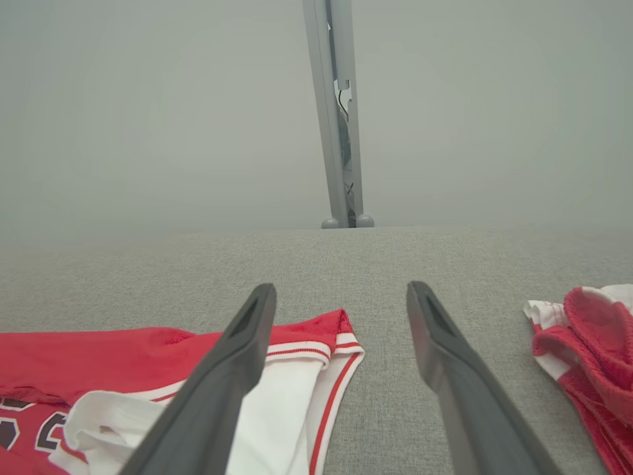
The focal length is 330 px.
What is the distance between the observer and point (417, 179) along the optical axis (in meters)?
0.651

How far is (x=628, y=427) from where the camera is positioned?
0.139 meters

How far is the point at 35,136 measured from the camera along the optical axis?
73.5 cm

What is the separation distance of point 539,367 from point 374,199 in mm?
519

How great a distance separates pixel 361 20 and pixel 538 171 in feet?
1.367

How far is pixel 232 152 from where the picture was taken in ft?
2.256

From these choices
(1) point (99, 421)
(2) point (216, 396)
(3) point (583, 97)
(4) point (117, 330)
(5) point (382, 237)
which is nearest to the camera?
(2) point (216, 396)

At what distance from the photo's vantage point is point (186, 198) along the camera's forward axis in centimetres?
75.0

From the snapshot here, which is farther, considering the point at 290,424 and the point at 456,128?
the point at 456,128

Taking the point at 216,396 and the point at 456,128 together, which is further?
the point at 456,128

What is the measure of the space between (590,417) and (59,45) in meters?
0.919

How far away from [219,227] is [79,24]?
1.445 feet

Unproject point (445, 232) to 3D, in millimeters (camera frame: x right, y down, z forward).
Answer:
(148, -6, 369)

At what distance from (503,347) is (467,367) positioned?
0.180 metres

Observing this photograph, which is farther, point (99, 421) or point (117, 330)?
point (117, 330)

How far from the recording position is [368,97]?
60.3cm

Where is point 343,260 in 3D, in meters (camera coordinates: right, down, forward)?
(0.028, 0.024, 0.340)

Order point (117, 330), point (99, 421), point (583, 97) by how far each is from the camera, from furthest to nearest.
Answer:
point (583, 97) → point (117, 330) → point (99, 421)

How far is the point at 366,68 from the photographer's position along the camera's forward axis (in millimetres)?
583

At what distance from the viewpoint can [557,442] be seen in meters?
0.158

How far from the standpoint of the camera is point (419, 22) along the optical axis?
0.537 meters

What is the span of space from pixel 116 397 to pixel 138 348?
0.071 m

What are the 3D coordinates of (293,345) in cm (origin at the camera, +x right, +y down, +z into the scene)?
(-1.5, 7.0, 21.0)
